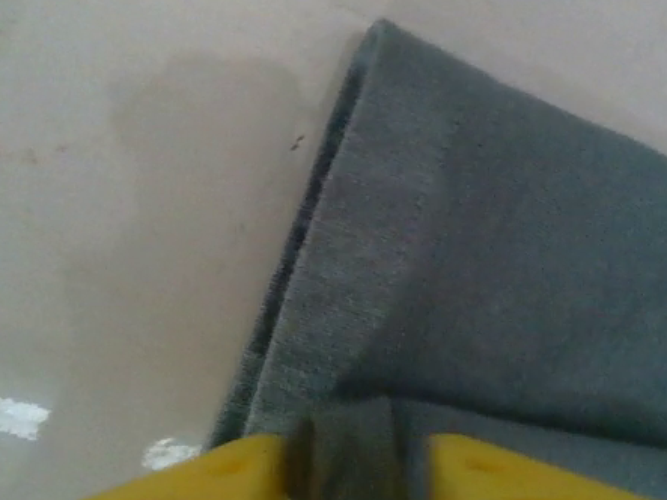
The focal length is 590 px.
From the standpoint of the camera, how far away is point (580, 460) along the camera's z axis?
4.84 inches

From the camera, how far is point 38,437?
0.347ft

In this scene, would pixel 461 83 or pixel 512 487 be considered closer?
pixel 512 487

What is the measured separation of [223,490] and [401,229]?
5.5cm

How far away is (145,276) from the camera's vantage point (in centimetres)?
10.4

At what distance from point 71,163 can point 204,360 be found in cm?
4.1

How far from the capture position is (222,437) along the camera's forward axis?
0.11 meters

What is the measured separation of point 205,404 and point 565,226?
7.7 centimetres

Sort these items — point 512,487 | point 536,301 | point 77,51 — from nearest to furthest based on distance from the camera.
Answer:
point 512,487
point 77,51
point 536,301

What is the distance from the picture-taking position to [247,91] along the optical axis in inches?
3.96

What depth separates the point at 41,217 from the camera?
98 millimetres

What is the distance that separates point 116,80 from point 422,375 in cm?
7.7

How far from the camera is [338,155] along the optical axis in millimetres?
100

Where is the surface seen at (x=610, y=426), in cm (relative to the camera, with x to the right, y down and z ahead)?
(6.2, 3.9, 13.0)

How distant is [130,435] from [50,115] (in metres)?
0.06

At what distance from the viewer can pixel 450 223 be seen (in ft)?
0.36

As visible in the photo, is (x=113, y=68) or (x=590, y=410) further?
(x=590, y=410)

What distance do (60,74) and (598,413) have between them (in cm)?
12.4

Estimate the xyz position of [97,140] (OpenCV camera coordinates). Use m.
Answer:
(-0.039, -0.018, 0.098)

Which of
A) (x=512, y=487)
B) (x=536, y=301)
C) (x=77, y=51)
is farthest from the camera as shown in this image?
(x=536, y=301)

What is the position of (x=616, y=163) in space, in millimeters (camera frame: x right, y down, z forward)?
(54, -17, 112)

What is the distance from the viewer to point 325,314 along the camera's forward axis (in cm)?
10.7
